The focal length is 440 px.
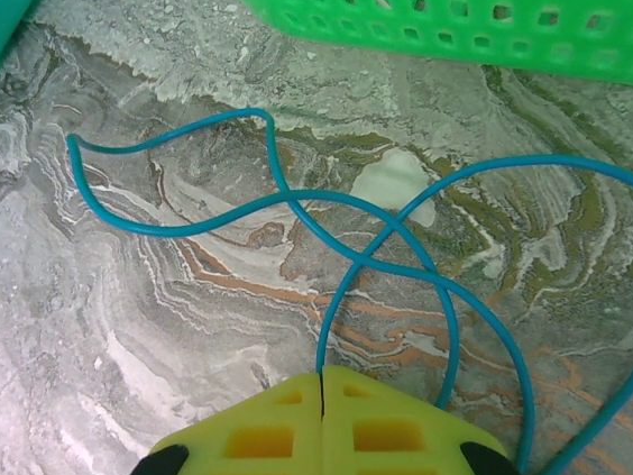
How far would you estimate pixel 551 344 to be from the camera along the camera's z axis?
7.8 centimetres

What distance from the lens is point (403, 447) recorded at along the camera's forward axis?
71 millimetres

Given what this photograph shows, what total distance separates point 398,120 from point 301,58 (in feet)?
0.104

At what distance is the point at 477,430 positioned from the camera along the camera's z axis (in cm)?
6.7

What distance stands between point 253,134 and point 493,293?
66mm

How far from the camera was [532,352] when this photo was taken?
7.8 cm

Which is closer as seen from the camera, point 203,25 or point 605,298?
point 605,298

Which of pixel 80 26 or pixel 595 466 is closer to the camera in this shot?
pixel 595 466

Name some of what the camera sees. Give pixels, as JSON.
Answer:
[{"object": "blue cable", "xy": [361, 264]}, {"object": "green basket", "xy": [496, 18]}]

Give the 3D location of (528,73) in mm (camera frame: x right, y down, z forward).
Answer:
(46, -35, 93)

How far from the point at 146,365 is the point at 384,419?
0.188 feet

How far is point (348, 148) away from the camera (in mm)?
100

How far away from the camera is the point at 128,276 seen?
108mm

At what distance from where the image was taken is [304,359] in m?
0.091

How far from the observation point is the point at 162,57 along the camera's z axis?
0.123 metres

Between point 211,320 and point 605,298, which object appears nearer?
point 605,298

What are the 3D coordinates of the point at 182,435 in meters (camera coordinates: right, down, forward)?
(-0.021, 0.031, 0.068)
